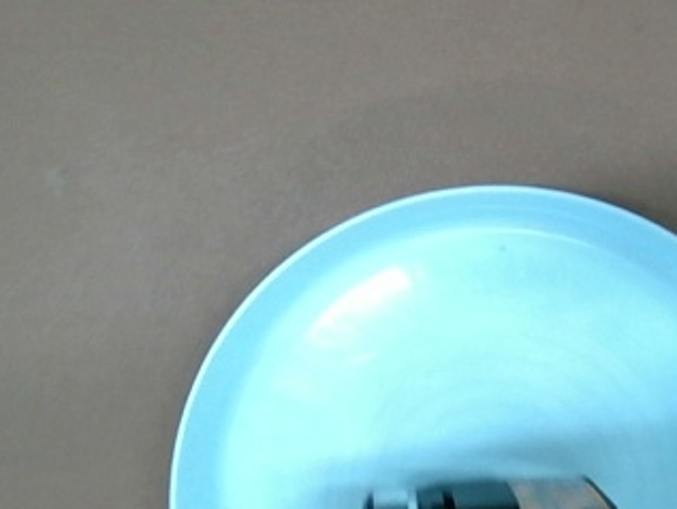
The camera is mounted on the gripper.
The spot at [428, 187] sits 24.3 cm from the camera.
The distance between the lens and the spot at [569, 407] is 22.9 cm.
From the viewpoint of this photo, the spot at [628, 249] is 21.9 cm away.
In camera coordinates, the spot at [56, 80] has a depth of 26.4 cm.
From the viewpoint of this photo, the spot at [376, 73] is 24.5 cm away.
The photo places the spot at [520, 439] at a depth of 23.3 cm.
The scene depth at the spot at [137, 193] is 26.0 cm.
